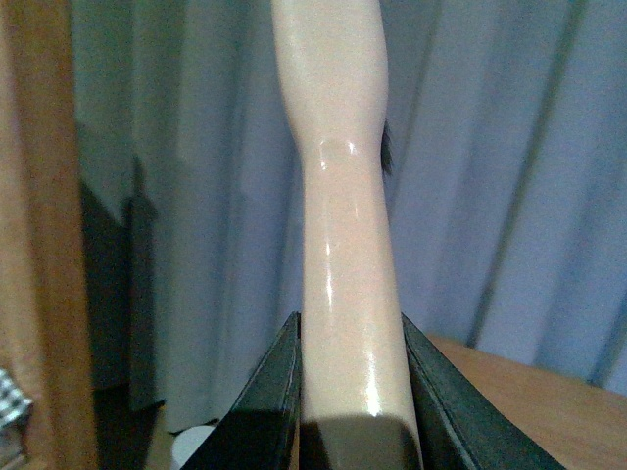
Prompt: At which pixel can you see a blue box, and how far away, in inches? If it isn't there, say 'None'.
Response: None

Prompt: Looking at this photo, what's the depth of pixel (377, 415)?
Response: approx. 2.9 inches

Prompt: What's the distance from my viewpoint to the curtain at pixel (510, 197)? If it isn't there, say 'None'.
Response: approx. 23.6 inches

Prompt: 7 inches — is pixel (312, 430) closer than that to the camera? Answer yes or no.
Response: yes

